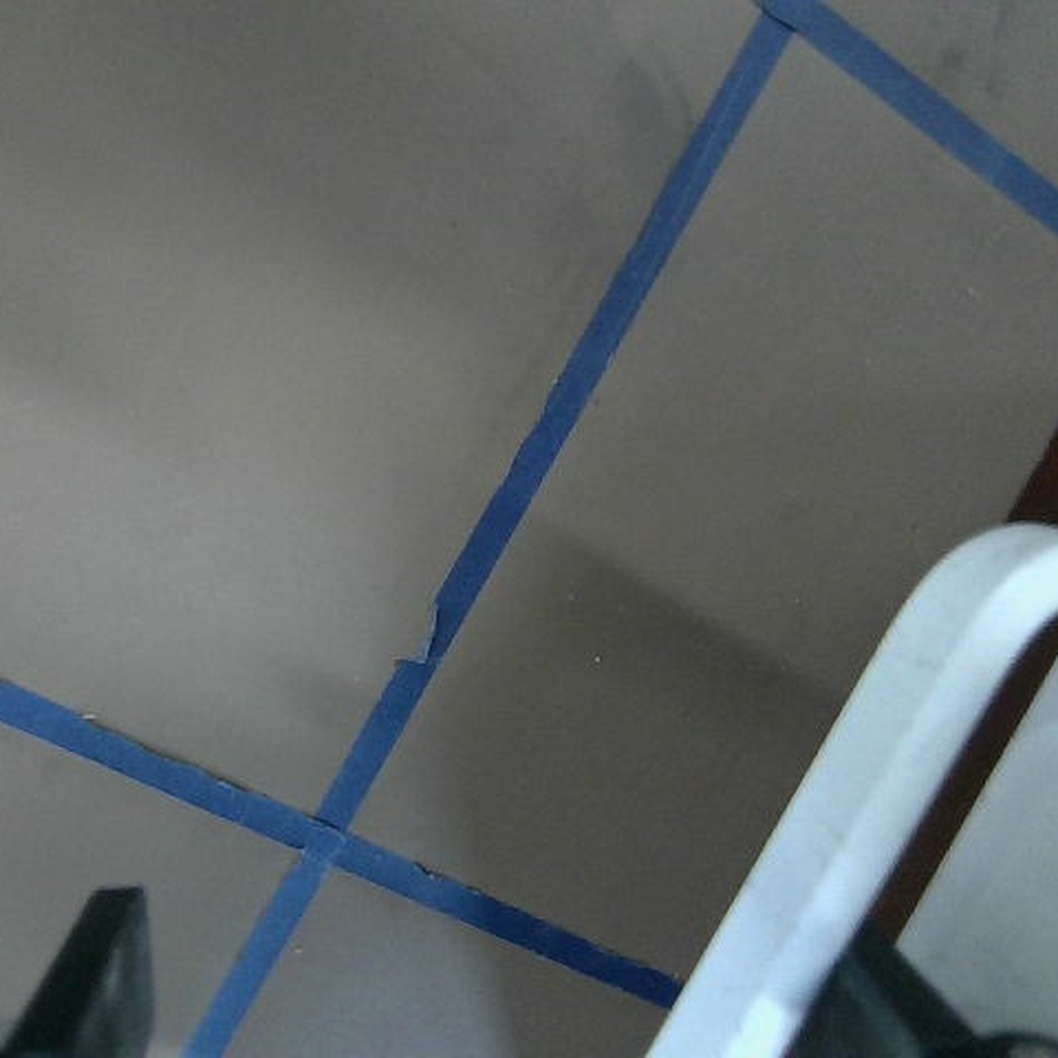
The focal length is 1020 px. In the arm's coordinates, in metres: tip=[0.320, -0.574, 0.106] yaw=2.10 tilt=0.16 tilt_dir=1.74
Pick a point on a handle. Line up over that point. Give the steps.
Handle: at (858, 838)
Spot straight below the gripper: (362, 693)
Offset right in the image ≈ 0.051 m
Offset up in the image ≈ 0.018 m, after correcting for the viewing angle (in raw pixels, the point is below the landing spot)
Image right, in the arm's axes = (cos(yaw), sin(yaw)) = (cos(2.10), sin(2.10)) = (-0.505, 0.863)
Image up, in the arm's axes = (-sin(yaw), cos(yaw)) = (-0.863, -0.505)
Move = offset right × image right + offset up × image up = 0.051 × (-0.505, 0.863) + 0.018 × (-0.863, -0.505) = (-0.041, 0.035) m
New position = tip + move = (0.320, -0.574) + (-0.041, 0.035) = (0.279, -0.539) m
Length of the move = √((-0.041)² + 0.035²) = 0.054 m
Lined up before moving (within 0.02 m)? 0.054 ≥ 0.02, so no
